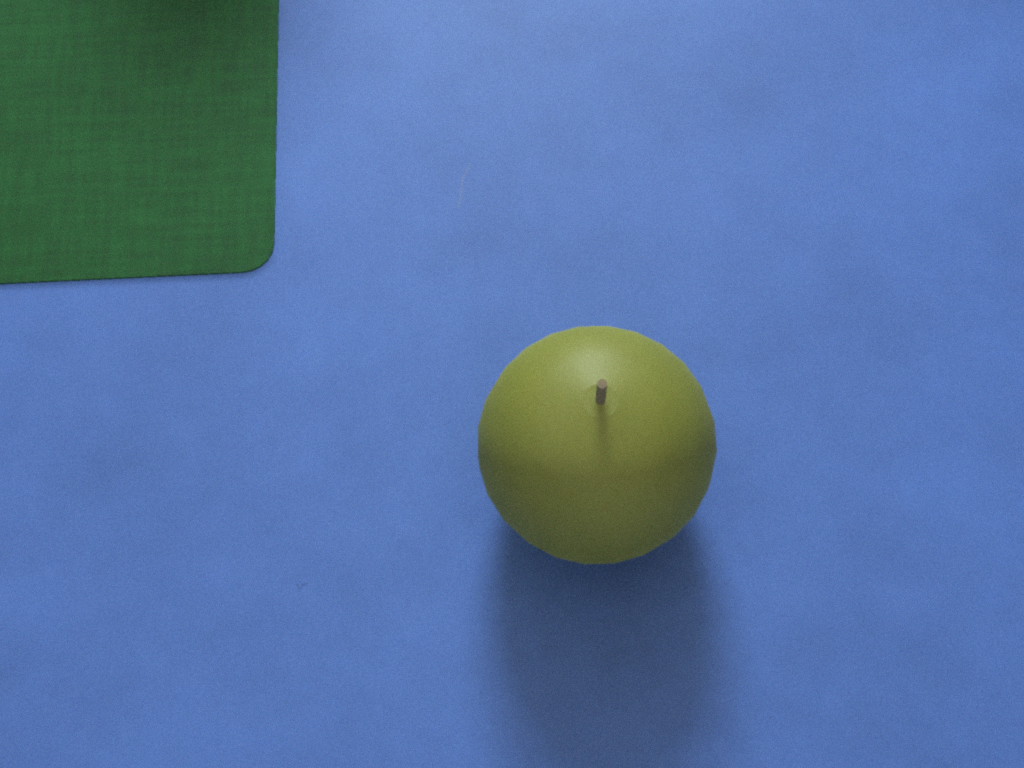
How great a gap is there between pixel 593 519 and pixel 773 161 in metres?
0.153

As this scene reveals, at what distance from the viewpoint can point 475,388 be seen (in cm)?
45.8

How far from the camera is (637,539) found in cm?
40.0

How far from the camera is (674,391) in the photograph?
1.307 feet

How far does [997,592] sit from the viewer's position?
0.431 m

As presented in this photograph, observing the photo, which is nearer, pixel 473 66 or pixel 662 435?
pixel 662 435

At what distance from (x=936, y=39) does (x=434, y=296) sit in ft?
0.603

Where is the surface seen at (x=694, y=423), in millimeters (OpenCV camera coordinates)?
(46, 10, 399)

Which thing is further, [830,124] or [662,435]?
[830,124]

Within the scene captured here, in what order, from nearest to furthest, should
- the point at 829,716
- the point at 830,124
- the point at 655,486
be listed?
the point at 655,486
the point at 829,716
the point at 830,124

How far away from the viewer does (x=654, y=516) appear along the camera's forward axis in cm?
39.6

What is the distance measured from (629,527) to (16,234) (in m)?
0.215

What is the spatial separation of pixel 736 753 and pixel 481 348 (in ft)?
0.447

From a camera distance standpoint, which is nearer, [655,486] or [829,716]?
[655,486]

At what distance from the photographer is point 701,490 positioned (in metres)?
0.406

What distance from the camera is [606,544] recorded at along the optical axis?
399 mm

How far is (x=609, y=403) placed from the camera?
39.2 centimetres

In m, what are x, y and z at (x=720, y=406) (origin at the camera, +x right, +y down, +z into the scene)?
(0.060, 0.006, 0.454)

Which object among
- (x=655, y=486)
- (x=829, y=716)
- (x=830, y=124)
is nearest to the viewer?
(x=655, y=486)

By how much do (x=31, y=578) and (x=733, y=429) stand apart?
201 millimetres

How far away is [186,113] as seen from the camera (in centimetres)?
49.7

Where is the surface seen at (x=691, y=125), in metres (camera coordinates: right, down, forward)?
(0.056, -0.081, 0.494)
